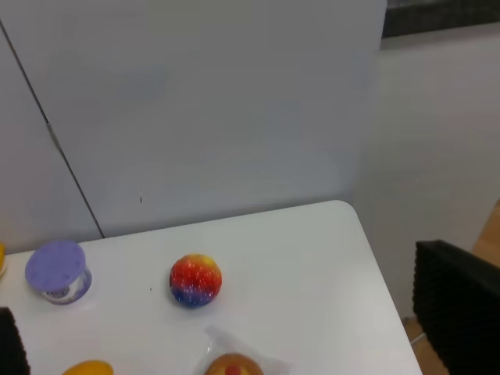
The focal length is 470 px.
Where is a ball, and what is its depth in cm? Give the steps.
Location: (195, 273)
Endpoints: (195, 254), (195, 307)
Span in the image = 307 - 254 = 53 px
Real span ~ 6.7 cm
Depth = focal length * real span / span in the image = 470 * 6.7 / 53 = 59.4 cm
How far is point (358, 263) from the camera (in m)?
0.657
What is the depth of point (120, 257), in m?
0.681
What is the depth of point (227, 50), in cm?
50.2
